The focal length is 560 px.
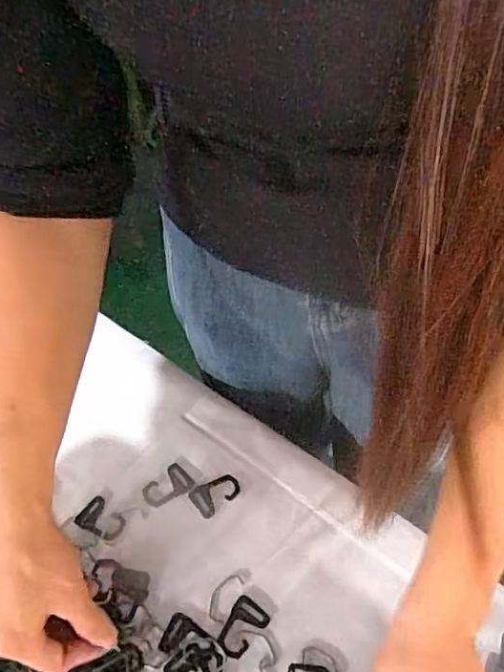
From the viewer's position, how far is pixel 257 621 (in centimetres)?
42.6

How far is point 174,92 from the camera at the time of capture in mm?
486

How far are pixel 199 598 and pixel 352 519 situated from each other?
0.14 meters

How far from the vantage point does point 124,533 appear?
0.48 metres

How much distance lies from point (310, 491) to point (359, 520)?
0.163 ft

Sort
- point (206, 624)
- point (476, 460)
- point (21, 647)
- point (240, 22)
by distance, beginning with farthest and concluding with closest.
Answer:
1. point (240, 22)
2. point (206, 624)
3. point (21, 647)
4. point (476, 460)

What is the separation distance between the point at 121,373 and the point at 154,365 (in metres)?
0.03

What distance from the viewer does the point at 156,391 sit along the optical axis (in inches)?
22.05

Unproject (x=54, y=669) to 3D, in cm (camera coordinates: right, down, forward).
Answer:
(-12.6, 21.5, 35.6)

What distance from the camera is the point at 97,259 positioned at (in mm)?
373

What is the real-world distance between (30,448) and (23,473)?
0.052 feet

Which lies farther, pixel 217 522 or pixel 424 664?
pixel 217 522

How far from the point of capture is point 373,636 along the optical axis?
40.8cm

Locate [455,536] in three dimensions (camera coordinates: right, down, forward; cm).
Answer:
(11.3, 11.1, 29.9)

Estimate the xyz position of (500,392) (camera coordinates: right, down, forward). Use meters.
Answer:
(0.130, 0.030, 0.286)

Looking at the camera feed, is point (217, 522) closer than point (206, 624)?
No

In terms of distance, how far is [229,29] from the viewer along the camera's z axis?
0.47 metres

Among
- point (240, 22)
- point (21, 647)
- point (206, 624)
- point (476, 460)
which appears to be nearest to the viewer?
point (476, 460)

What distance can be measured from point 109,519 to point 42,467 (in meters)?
0.15

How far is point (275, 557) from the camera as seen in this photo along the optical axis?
45.6 centimetres

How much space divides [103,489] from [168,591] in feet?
0.36

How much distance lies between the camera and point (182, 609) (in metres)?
0.44

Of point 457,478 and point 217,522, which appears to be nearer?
point 457,478
